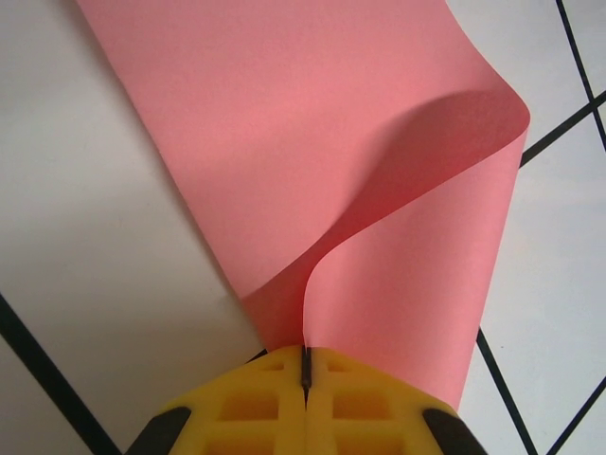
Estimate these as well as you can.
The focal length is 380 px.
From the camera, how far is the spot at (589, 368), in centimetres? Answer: 14.7 cm
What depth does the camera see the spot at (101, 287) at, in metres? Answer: 0.078 m
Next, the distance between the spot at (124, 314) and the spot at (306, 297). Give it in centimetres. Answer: 4.1 cm
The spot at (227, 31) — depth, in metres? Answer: 0.087 m
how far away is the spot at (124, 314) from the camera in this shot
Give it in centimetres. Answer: 8.0 cm
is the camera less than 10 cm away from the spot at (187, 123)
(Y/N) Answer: Y
